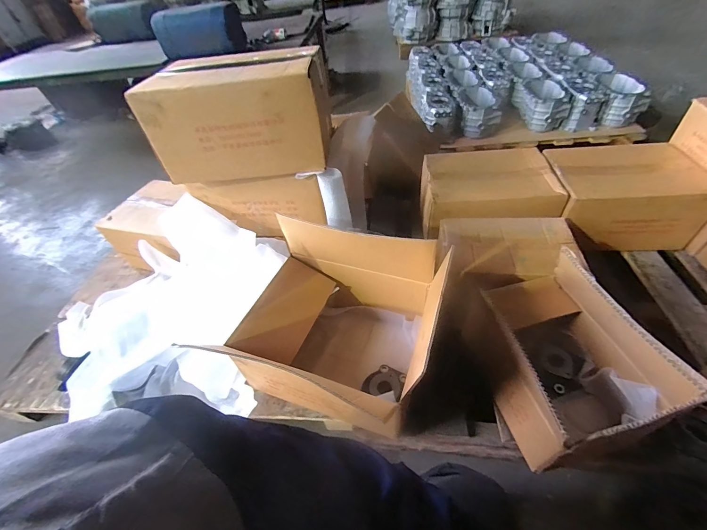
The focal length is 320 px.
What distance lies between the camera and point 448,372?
78.1cm

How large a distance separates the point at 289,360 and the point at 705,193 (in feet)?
3.888

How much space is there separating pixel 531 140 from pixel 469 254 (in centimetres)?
117.1

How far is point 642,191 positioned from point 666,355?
2.113ft

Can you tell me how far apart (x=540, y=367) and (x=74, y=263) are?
72.82 inches

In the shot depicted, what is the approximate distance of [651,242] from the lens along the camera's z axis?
3.321 ft

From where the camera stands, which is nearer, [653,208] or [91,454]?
[91,454]

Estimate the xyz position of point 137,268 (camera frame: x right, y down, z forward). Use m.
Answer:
(-0.852, 0.012, 1.268)

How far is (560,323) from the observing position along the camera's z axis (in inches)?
29.85

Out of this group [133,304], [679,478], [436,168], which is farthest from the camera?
[436,168]

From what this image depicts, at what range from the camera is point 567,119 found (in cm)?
156.7

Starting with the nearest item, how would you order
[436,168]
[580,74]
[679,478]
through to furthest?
[679,478]
[436,168]
[580,74]

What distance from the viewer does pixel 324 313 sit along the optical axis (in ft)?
2.949

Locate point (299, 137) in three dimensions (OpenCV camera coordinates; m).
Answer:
(-0.119, -0.280, 0.704)

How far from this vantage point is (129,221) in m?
1.111

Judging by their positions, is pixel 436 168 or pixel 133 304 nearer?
pixel 133 304

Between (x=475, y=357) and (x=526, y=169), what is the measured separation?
61.9 cm

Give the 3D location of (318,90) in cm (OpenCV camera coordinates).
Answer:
(-7.6, -37.6, 69.2)

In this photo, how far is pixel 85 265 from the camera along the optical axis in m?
1.462

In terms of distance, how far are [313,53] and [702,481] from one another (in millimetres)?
1183

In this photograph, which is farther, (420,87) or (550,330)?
(420,87)

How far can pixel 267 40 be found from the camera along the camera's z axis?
7.133 feet

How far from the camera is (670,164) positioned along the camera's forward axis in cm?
100.7
